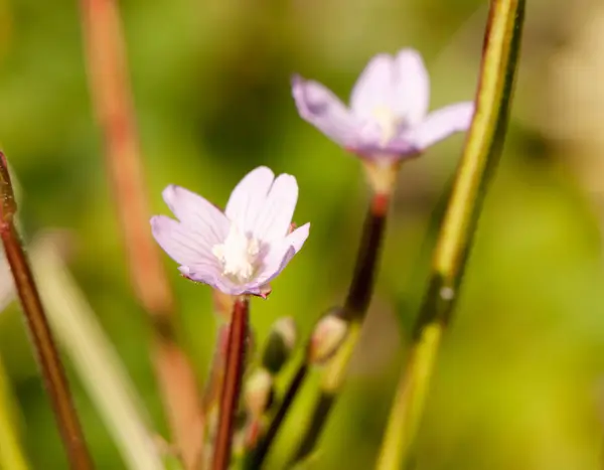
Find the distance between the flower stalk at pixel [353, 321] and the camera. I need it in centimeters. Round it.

6 centimeters.

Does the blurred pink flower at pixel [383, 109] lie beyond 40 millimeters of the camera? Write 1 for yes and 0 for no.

1

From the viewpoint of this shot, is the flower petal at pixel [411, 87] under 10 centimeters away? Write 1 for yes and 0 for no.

1

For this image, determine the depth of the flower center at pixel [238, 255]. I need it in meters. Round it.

0.05 meters.

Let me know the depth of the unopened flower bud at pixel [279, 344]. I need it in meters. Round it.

0.06 meters.

